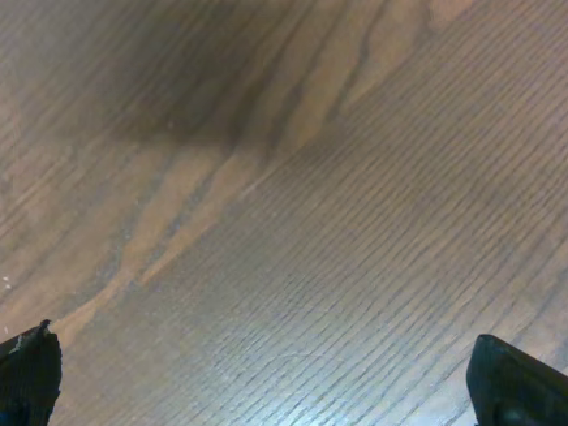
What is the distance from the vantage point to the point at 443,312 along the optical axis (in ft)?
0.768

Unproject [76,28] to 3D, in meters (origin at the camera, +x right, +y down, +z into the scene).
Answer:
(-0.126, -0.112, 0.248)

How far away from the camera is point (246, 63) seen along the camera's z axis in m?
0.244

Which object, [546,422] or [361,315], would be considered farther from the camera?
[361,315]

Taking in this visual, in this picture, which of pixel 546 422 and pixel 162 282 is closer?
pixel 546 422

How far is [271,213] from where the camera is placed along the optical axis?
0.239m

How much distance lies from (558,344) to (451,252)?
73 mm

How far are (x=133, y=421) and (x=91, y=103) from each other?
187mm

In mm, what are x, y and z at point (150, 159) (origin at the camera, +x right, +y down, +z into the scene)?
(-78, -31, 243)

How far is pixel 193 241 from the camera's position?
9.43 inches

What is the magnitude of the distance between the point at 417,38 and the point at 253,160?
4.54 inches

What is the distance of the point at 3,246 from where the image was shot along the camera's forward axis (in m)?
0.242

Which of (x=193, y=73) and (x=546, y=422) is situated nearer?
(x=546, y=422)

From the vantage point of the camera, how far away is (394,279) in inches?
9.27

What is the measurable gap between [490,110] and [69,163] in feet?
0.796

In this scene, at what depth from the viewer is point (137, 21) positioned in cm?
24.7

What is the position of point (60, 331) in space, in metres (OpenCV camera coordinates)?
(-0.131, 0.069, 0.239)

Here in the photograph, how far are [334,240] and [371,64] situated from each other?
102mm

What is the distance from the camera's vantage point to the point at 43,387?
0.088 meters

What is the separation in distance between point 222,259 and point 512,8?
215 mm

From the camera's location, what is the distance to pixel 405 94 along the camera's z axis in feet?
0.788
